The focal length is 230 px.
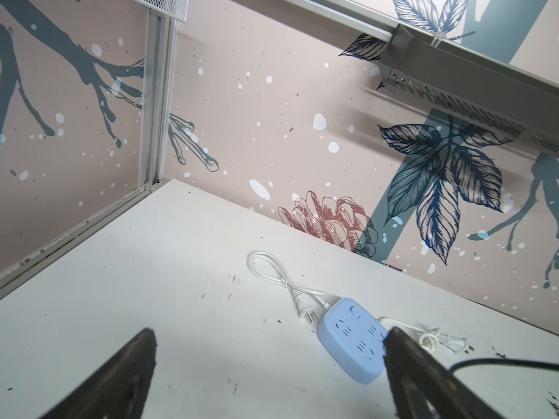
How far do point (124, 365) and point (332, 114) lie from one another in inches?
20.32

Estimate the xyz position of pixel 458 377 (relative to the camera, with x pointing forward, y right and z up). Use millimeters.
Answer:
(407, 293, -258)

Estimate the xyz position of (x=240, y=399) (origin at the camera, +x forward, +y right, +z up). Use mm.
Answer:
(268, -45, -201)

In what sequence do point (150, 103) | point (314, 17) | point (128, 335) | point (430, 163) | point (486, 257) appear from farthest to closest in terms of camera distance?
point (486, 257), point (430, 163), point (150, 103), point (314, 17), point (128, 335)

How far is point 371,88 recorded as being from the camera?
476 millimetres

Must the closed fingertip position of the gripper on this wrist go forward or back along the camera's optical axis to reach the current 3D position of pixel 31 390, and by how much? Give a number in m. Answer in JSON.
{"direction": "forward", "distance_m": 0.117}

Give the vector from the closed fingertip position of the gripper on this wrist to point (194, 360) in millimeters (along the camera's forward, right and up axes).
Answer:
(187, -97, -120)

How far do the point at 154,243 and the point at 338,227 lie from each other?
423 mm

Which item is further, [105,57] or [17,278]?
[105,57]

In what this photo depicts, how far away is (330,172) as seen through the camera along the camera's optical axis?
0.556 m

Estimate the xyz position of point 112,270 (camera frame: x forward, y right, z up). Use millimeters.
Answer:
(332, -243, -82)

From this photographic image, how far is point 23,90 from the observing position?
0.273 metres

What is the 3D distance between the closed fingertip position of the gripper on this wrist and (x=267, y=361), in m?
0.257

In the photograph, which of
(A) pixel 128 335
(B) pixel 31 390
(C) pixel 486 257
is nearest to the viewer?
(B) pixel 31 390

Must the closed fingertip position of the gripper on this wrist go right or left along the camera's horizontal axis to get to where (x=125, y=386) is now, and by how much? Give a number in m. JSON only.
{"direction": "left", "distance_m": 0.044}

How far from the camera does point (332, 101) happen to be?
49.3 cm

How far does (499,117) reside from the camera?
334 millimetres

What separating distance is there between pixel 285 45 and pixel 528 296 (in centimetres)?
81.5

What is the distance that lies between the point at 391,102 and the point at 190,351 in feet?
1.751

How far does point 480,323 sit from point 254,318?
52.7 centimetres

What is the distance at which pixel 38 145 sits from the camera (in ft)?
1.026

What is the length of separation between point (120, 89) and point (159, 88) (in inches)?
3.26

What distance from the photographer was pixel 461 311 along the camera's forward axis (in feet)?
1.843

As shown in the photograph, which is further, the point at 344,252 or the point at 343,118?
the point at 344,252

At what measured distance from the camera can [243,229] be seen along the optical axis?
20.29 inches

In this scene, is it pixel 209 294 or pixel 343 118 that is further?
pixel 343 118

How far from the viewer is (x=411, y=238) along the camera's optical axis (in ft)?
1.975
